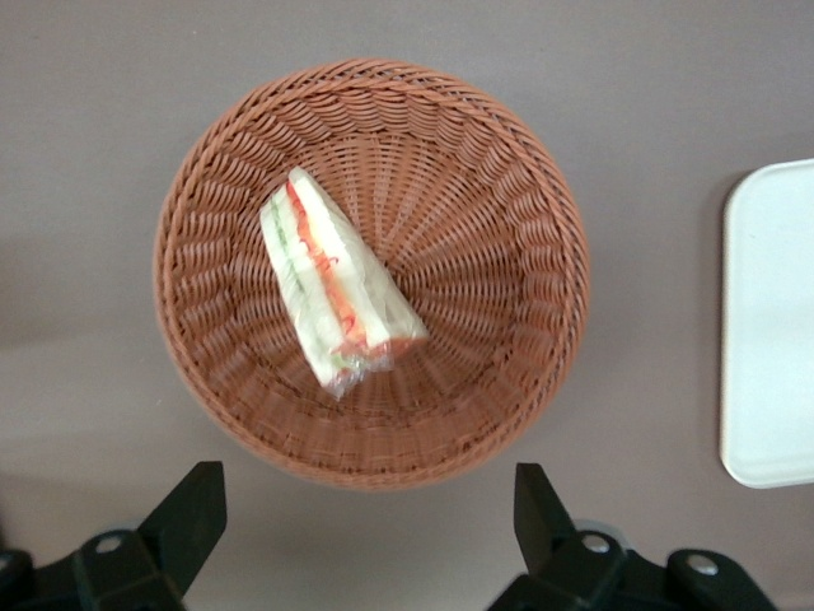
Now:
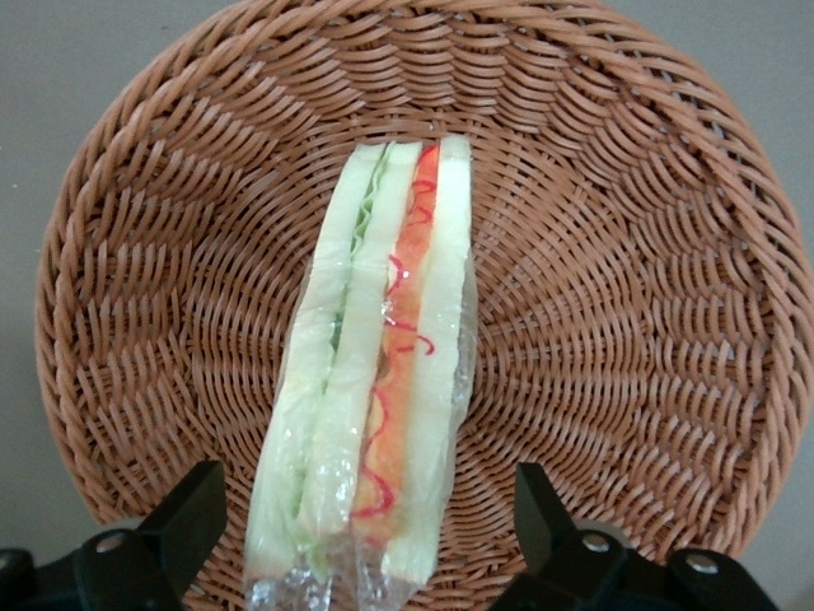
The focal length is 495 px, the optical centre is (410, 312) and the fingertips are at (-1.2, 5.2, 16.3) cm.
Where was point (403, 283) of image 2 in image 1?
[310, 245]
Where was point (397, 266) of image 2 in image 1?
[304, 241]
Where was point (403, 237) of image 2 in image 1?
[299, 228]
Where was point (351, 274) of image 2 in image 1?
[290, 259]
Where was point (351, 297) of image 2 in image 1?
[295, 267]
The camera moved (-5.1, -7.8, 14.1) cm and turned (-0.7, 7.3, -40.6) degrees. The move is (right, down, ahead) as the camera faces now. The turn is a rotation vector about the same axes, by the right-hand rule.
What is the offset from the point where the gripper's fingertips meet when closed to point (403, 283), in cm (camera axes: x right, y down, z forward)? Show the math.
In image 1: (310, 245)
Lens distortion: small
Corrected for the turn = (310, 245) rotated by (0.7, -7.3, 40.6) degrees = (320, 165)
Parallax in y = 165 − 283 = -118 px
Pixels from centre = 165 − 312 = -147 px
Depth = (focal length × move down − pixels from centre × move ahead) / parallax = (495 × (-7.8) − (-147) × 14.1) / (-118) = (-3861 − (-2072.7)) / (-118) = -1788.3 / (-118) = 15.2 cm
Right of the camera = (x − centre x) × depth / focal length = (403 − 410) × 15.2 / 495 = -0.2 cm
Down from the camera = (y − centre y) × depth / focal length = (283 − 312) × 15.2 / 495 = -0.9 cm
Offset = (right, down, depth) − fingertips = (-0.2, -0.9, 15.2) − (-1.2, 5.2, 16.3) = (1.0, -6.1, -1.1) cm
If I closed now, would that point be between the fingertips? no
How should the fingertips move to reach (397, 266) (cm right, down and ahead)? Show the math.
In image 1: (304, 241)
Lens distortion: small
Corrected for the turn = (304, 241) rotated by (0.7, -7.3, 40.6) degrees = (318, 158)
Parallax in y = 158 − 266 = -108 px
Pixels from centre = 158 − 312 = -154 px
Depth = (focal length × move down − pixels from centre × move ahead) / parallax = (495 × (-7.8) − (-154) × 14.1) / (-108) = (-3861 − (-2171.4)) / (-108) = -1689.6 / (-108) = 15.6 cm
Right of the camera = (x − centre x) × depth / focal length = (397 − 410) × 15.6 / 495 = -0.4 cm
Down from the camera = (y − centre y) × depth / focal length = (266 − 312) × 15.6 / 495 = -1.4 cm
Offset = (right, down, depth) − fingertips = (-0.4, -1.4, 15.6) − (-1.2, 5.2, 16.3) = (0.8, -6.6, -0.7) cm
If I closed now, would that point be between the fingertips? no
